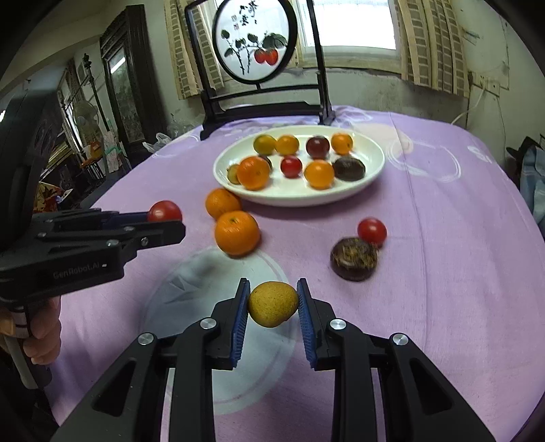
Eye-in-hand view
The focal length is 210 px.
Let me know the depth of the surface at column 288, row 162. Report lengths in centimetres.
It's about 27.2 cm away.
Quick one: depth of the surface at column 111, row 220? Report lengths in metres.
It's about 0.128 m away.
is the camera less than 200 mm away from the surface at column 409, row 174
No.
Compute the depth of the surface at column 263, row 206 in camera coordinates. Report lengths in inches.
Its depth is about 10.3 in.
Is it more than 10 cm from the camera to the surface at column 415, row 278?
Yes.
